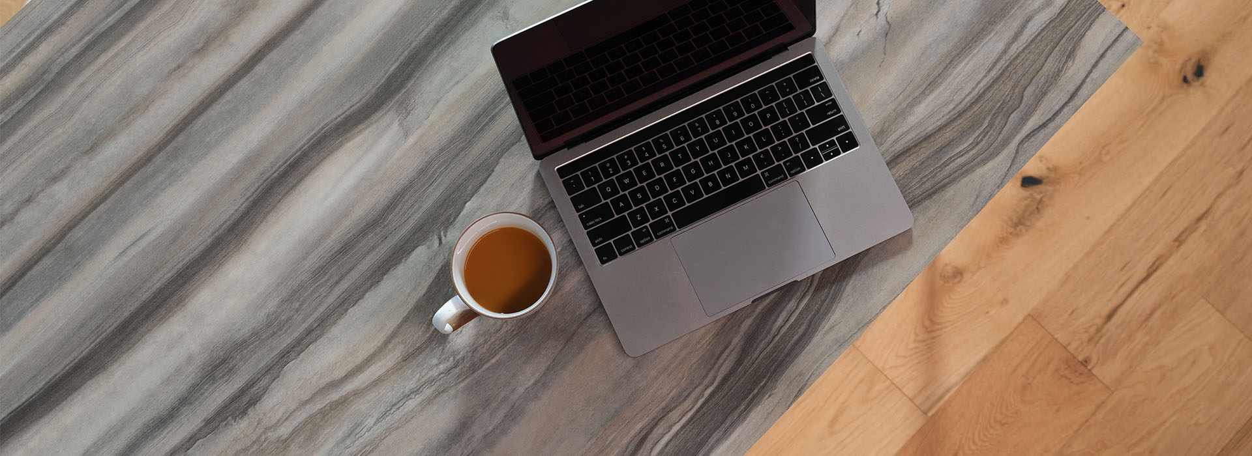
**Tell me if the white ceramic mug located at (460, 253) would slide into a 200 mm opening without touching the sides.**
Yes.

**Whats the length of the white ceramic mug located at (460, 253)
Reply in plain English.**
Around 129 mm, longest side.

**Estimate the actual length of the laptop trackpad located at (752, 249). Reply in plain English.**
Somewhere around 135 mm.

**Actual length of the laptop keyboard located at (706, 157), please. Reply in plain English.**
Maybe 272 mm.

